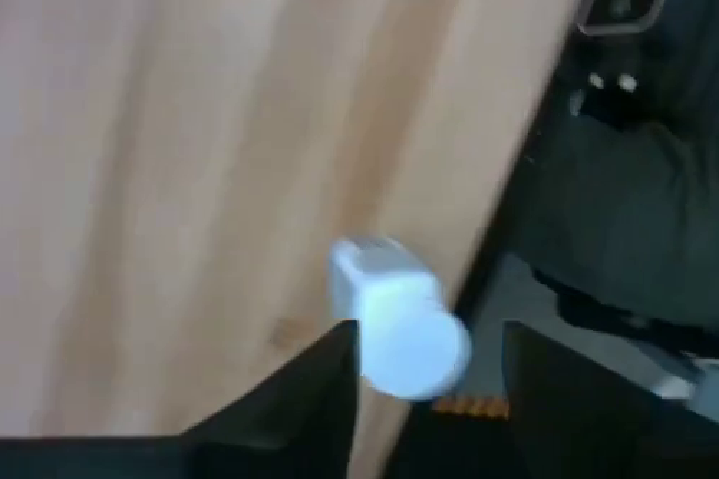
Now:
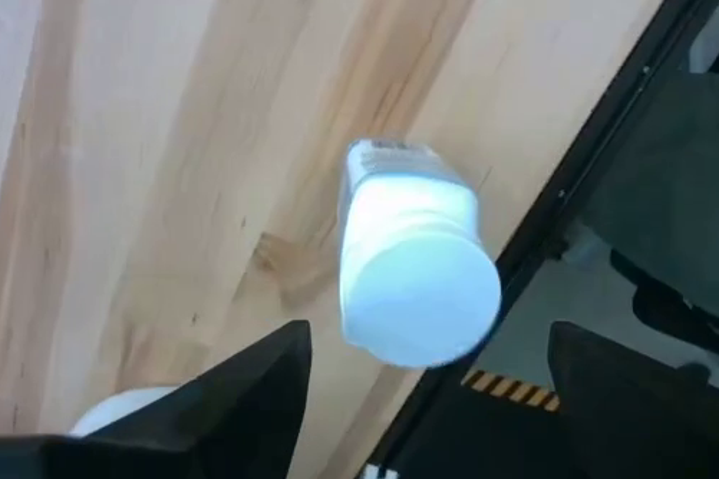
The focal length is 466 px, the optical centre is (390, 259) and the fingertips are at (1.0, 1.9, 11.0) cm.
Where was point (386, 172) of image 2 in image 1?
[376, 271]
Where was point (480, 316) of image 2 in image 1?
[447, 357]
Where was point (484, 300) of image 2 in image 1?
[448, 348]
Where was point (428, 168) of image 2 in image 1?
[401, 263]
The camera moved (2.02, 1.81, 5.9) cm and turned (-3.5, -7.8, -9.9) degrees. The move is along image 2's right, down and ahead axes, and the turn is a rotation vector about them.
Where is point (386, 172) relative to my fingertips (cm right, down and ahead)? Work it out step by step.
In image 1: (376, 271)
Lens distortion: small
With the camera's turn undone = (376, 271) rotated by (3.5, 7.8, 9.9) degrees = (440, 246)
Disparity in y = 246 - 172 = 74 px
Pixels from centre = 246 - 259 = -13 px
Depth = (focal length · move down - pixels from centre · move ahead) / disparity = (466 · 1.81 - (-13) · 5.9) / 74 = (843.46 - (-76.7)) / 74 = 920.16 / 74 = 12.4 cm
Right of the camera = (x - centre x) · depth / focal length = (386 - 390) · 12.4 / 466 = -0.1 cm
Down from the camera = (y - centre y) · depth / focal length = (172 - 259) · 12.4 / 466 = -2.3 cm
Offset = (right, down, depth) - fingertips = (-0.1, -2.3, 12.4) - (1.0, 1.9, 11.0) = (-1.1, -4.2, 1.4) cm
Between the fingers? no
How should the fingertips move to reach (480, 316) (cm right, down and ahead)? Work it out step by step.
In image 1: (447, 357)
Lens distortion: small
With the camera's turn undone = (447, 357) rotated by (3.5, 7.8, 9.9) degrees = (496, 344)
Disparity in y = 344 - 316 = 28 px
Pixels from centre = 344 - 259 = 85 px
Depth = (focal length · move down - pixels from centre · move ahead) / disparity = (466 · 1.81 - 85 · 5.9) / 28 = (843.46 - 501.5) / 28 = 341.96 / 28 = 12.2 cm
Right of the camera = (x - centre x) · depth / focal length = (480 - 390) · 12.2 / 466 = 2.4 cm
Down from the camera = (y - centre y) · depth / focal length = (316 - 259) · 12.2 / 466 = 1.5 cm
Offset = (right, down, depth) - fingertips = (2.4, 1.5, 12.2) - (1.0, 1.9, 11.0) = (1.4, -0.4, 1.2) cm
Between the fingers? maybe
